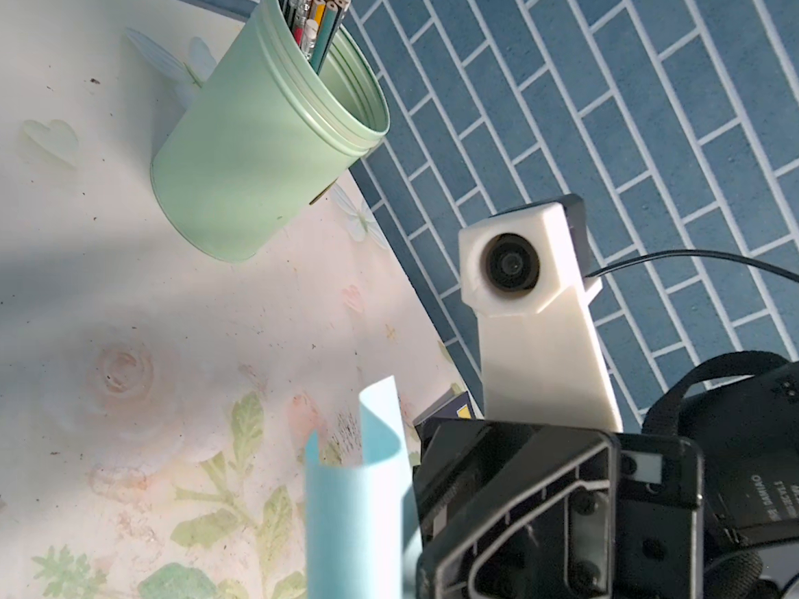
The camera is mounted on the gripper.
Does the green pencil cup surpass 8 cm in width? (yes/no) Yes.
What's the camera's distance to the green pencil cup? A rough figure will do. ~29 cm.
